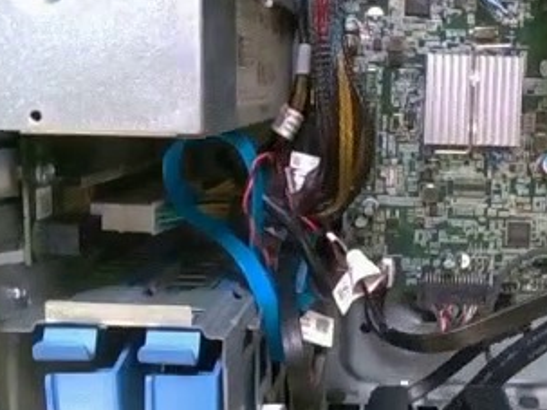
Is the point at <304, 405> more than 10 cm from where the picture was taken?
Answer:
Yes
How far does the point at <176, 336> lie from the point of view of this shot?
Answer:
About 21.6 cm
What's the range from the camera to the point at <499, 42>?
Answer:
About 31.1 cm
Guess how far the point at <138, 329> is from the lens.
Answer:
About 23.5 cm
